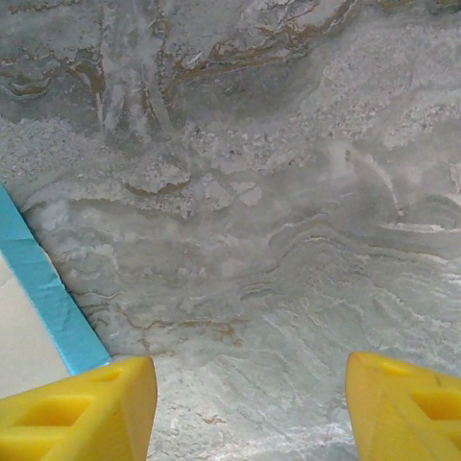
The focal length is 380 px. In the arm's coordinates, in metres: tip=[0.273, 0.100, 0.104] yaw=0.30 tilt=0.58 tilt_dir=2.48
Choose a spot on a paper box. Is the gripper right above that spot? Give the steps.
Paper box: at (16, 335)
Where the gripper would land: (317, 310)
Error right in the image ≈ -0.193 m
Error up in the image ≈ -0.025 m
Image right, in the arm's axes = (cos(yaw), sin(yaw)) = (cos(0.30), sin(0.30)) = (0.955, 0.296)
Image up, in the arm's axes = (-sin(yaw), cos(yaw)) = (-0.296, 0.955)
Move = error right * image right + error up * image up = -0.193 * (0.955, 0.296) + (-0.025) * (-0.296, 0.955) = (-0.177, -0.081) m
Goal = tip + move = (0.273, 0.100) + (-0.177, -0.081) = (0.096, 0.019) m
Distance to move = sqrt((-0.177)^2 + (-0.081)^2) = 0.195 m
Lined up (within 0.02 m)? 0.195 >= 0.02, so no
